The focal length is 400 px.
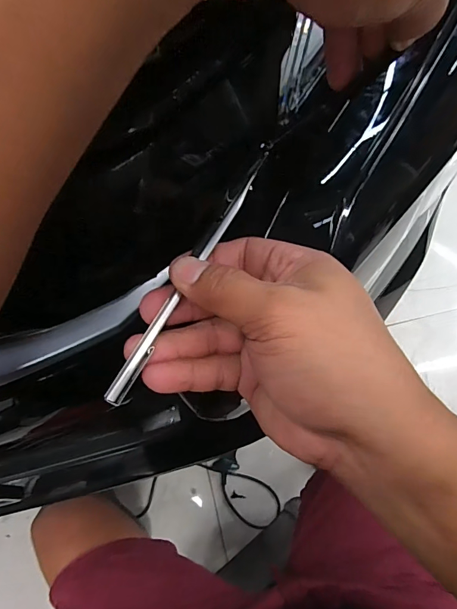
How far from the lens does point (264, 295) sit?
0.155 meters

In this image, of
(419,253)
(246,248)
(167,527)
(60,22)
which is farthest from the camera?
(167,527)

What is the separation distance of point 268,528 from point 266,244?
924 mm

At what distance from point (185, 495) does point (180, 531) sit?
0.276 feet

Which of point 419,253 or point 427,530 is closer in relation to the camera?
point 427,530

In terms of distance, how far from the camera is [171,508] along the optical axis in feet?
3.130

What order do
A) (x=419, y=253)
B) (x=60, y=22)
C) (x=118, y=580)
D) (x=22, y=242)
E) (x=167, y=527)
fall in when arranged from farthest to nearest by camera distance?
(x=167, y=527) → (x=419, y=253) → (x=118, y=580) → (x=22, y=242) → (x=60, y=22)

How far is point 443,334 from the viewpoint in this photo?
46.06 inches

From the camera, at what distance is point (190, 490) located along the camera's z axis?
3.179 feet

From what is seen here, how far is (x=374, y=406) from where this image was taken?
141 millimetres

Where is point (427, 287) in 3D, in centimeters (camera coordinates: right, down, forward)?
(59.8, -4.1, 120.0)

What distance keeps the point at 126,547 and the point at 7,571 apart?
66.6cm

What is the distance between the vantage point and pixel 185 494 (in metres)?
0.966

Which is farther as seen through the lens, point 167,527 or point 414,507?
point 167,527

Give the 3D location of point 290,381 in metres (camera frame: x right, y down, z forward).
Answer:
(0.023, 0.029, 0.145)

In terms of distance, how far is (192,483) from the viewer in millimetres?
978

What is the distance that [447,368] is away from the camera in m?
1.143

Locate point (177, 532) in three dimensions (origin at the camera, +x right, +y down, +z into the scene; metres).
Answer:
(-0.125, 0.566, 0.932)

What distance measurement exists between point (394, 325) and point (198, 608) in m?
0.947

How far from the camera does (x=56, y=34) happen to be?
92 mm

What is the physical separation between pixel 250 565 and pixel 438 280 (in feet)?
3.129

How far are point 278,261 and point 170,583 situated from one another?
1.564ft

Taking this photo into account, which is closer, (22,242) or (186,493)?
(22,242)
